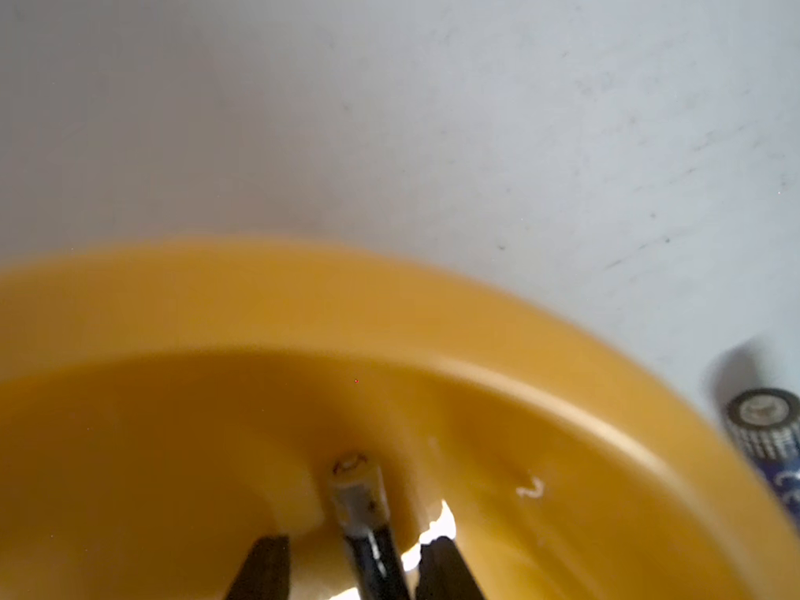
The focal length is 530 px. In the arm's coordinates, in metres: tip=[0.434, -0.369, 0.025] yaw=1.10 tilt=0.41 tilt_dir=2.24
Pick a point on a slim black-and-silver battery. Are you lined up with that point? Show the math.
Slim black-and-silver battery: at (357, 482)
Where the gripper would land: (359, 558)
Gap right in the image: about 0.000 m
Gap up in the image: about 0.013 m
Image right, in the arm's axes = (cos(yaw), sin(yaw)) = (cos(1.10), sin(1.10)) = (0.454, 0.891)
Image up, in the arm's axes = (-sin(yaw), cos(yaw)) = (-0.891, 0.454)
Move = gap right * image right + gap up * image up = 0.000 * (0.454, 0.891) + 0.013 * (-0.891, 0.454) = (-0.012, 0.006) m
New position = tip + move = (0.434, -0.369) + (-0.012, 0.006) = (0.422, -0.363) m
Length of the move = sqrt((-0.012)^2 + 0.006^2) = 0.013 m
Lined up (within 0.02 m)? 0.013 < 0.02, so yes
